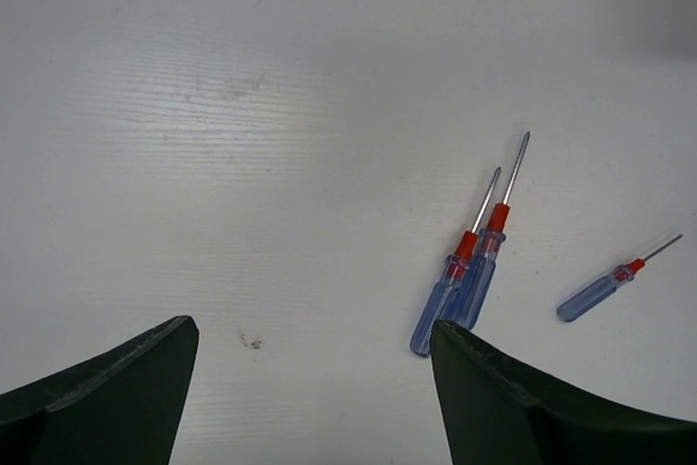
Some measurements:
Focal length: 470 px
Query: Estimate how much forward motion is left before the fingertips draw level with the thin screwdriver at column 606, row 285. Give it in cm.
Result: ~15.4cm
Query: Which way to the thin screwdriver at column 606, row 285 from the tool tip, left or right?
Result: right
